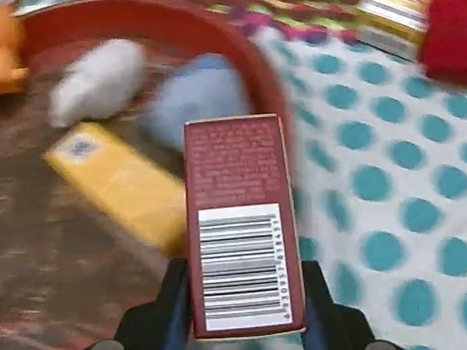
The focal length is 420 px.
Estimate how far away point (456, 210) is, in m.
0.222
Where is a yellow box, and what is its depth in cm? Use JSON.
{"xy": [125, 183], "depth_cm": 18.4}
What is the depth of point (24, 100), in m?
0.309
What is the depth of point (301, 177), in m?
0.226
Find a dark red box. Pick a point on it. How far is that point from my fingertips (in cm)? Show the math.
Where the fingertips would meet: pixel (241, 267), depth ≈ 13.1 cm
Dark red box: pixel (243, 246), depth ≈ 10.8 cm
Ahead = object depth - fingertip depth = 10.8 - 13.1 = -2.3 cm
Right of the fingertips ≈ 0.1 cm
Down from the fingertips ≈ -1.2 cm
Total distance = sqrt(ahead^2 + right^2 + down^2) = sqrt((-2.3)^2 + 0.1^2 + (-1.2)^2) = 2.6 cm
